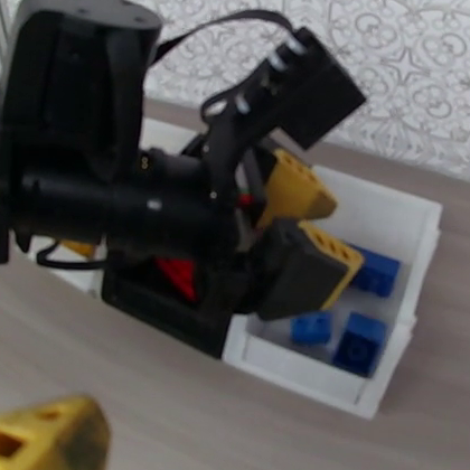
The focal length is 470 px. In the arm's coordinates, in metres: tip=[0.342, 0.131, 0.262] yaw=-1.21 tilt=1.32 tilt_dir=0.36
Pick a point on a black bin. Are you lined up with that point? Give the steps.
Black bin: pixel (161, 313)
Going straight down, the gripper lands: below the picture
Offset right in the picture ≈ -0.110 m
Offset up in the picture ≈ 0.165 m
Picture right, in the arm's axes = (cos(yaw), sin(yaw)) = (cos(-1.21), sin(-1.21)) = (0.353, -0.936)
Picture up, in the arm's axes = (-sin(yaw), cos(yaw)) = (0.936, 0.353)
Move = offset right * picture right + offset up * picture up = -0.110 * (0.353, -0.936) + 0.165 * (0.936, 0.353) = (0.116, 0.161) m
Target = tip + move = (0.342, 0.131) + (0.116, 0.161) = (0.458, 0.292) m
Distance to move = sqrt(0.116^2 + 0.161^2) = 0.198 m
Lined up (within 0.02 m)? 0.198 >= 0.02, so no
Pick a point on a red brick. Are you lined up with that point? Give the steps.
Red brick: pixel (176, 276)
Going straight down, the gripper lands: below the picture
Offset right in the picture ≈ -0.109 m
Offset up in the picture ≈ 0.214 m
Picture right, in the arm's axes = (cos(yaw), sin(yaw)) = (cos(-1.21), sin(-1.21)) = (0.353, -0.936)
Picture up, in the arm's axes = (-sin(yaw), cos(yaw)) = (0.936, 0.353)
Move = offset right * picture right + offset up * picture up = -0.109 * (0.353, -0.936) + 0.214 * (0.936, 0.353) = (0.162, 0.178) m
Target = tip + move = (0.342, 0.131) + (0.162, 0.178) = (0.504, 0.309) m
Distance to move = sqrt(0.162^2 + 0.178^2) = 0.241 m
Lined up (within 0.02 m)? 0.241 >= 0.02, so no
